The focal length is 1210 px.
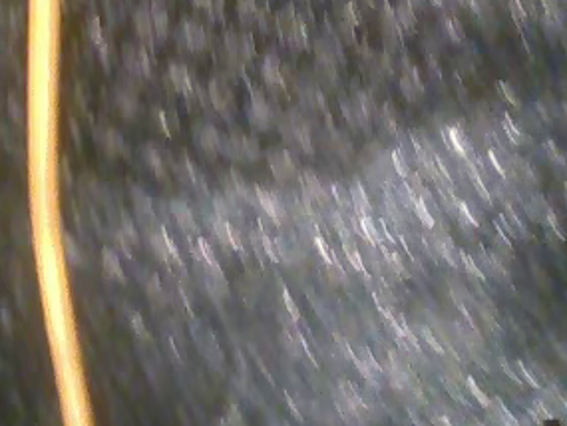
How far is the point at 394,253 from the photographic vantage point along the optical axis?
0.255 m

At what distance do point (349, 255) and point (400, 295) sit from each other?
1.4cm

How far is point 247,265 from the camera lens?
9.96 inches

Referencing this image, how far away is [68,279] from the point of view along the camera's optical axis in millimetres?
250

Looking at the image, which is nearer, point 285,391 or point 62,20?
point 62,20

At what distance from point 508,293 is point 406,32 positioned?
60mm

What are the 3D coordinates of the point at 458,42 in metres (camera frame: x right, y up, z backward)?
(0.035, 0.034, -0.243)

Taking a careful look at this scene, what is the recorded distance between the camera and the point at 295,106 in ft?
0.799

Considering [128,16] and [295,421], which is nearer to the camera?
[128,16]

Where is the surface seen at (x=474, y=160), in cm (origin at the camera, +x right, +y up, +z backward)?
(3.9, 1.1, -25.0)

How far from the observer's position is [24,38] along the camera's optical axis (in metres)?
0.233

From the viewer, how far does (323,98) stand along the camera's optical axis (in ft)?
0.799

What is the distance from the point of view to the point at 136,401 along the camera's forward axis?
0.260 meters

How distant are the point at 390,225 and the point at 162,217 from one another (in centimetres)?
4.7

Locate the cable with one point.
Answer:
(48, 170)

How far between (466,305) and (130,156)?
0.077 metres

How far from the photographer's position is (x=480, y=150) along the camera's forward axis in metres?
0.250
